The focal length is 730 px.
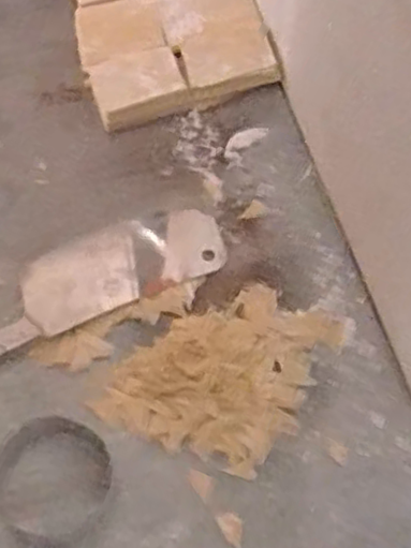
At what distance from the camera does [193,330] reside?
619 millimetres

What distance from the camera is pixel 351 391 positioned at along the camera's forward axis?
0.60 m

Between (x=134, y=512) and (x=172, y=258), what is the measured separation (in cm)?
20.9

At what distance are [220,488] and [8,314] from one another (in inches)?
8.77

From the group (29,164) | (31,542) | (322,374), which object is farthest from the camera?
(29,164)

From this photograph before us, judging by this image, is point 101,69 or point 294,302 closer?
point 294,302

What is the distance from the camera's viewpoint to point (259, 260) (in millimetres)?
650

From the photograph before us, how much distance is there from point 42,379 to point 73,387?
27mm

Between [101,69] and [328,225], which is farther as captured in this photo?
[101,69]

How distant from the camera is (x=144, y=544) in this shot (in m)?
0.55

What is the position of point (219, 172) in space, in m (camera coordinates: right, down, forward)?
(0.013, -0.098, 0.697)

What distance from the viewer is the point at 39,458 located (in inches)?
22.51

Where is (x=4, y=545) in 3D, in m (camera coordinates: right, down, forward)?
(-0.145, 0.193, 0.546)

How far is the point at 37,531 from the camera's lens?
1.807 feet

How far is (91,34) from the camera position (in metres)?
0.76

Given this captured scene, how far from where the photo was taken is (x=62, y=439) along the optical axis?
0.58m

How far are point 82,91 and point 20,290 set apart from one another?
9.20 inches

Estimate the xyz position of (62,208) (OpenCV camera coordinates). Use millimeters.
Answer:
(-134, -61, 679)

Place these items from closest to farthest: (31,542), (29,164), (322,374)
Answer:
(31,542), (322,374), (29,164)

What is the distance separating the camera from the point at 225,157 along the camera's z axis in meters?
0.70

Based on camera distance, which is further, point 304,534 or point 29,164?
point 29,164

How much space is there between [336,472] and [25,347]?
26.2 centimetres
